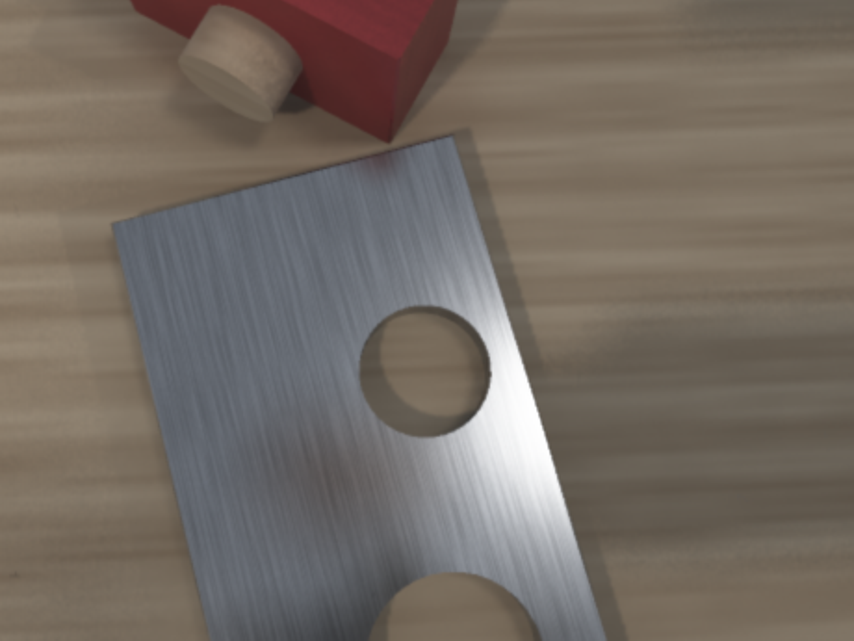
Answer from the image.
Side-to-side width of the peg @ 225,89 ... 0.8 inches
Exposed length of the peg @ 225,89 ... 0.5 inches
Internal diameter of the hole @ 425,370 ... 1.0 inches
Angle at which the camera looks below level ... 80°
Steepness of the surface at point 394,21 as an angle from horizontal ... 0°
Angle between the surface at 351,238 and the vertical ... 90°
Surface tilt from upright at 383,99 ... 0°
